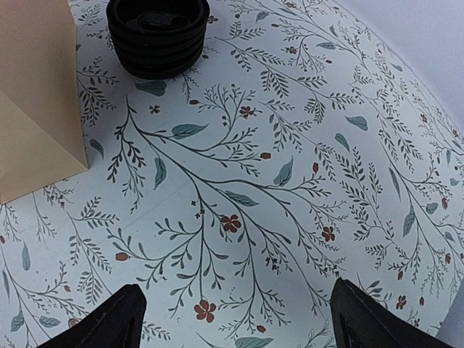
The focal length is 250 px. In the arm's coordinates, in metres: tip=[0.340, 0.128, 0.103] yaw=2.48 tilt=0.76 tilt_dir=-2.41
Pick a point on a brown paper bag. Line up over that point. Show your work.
Brown paper bag: at (42, 152)
Going straight down, the gripper lands at: (216, 275)
Offset right in the image ≈ -0.127 m
Offset up in the image ≈ 0.079 m
Image right, in the arm's axes = (cos(yaw), sin(yaw)) = (cos(2.48), sin(2.48)) = (-0.789, 0.614)
Image up, in the arm's axes = (-sin(yaw), cos(yaw)) = (-0.614, -0.789)
Move = offset right * image right + offset up * image up = -0.127 * (-0.789, 0.614) + 0.079 * (-0.614, -0.789) = (0.052, -0.140) m
New position = tip + move = (0.340, 0.128) + (0.052, -0.140) = (0.392, -0.012) m
Distance to move = sqrt(0.052^2 + (-0.140)^2) = 0.149 m
Lined up before moving (within 0.02 m)? 0.149 >= 0.02, so no
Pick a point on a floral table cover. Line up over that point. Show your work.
Floral table cover: at (295, 164)
Going straight down, the gripper lands at: (216, 275)
Offset right in the image ≈ 0.074 m
Offset up in the image ≈ 0.095 m
Image right, in the arm's axes = (cos(yaw), sin(yaw)) = (cos(2.48), sin(2.48)) = (-0.789, 0.614)
Image up, in the arm's axes = (-sin(yaw), cos(yaw)) = (-0.614, -0.789)
Move = offset right * image right + offset up * image up = 0.074 * (-0.789, 0.614) + 0.095 * (-0.614, -0.789) = (-0.117, -0.030) m
New position = tip + move = (0.340, 0.128) + (-0.117, -0.030) = (0.223, 0.098) m
Distance to move = sqrt((-0.117)^2 + (-0.030)^2) = 0.121 m
Lined up before moving (within 0.02 m)? 0.121 >= 0.02, so no
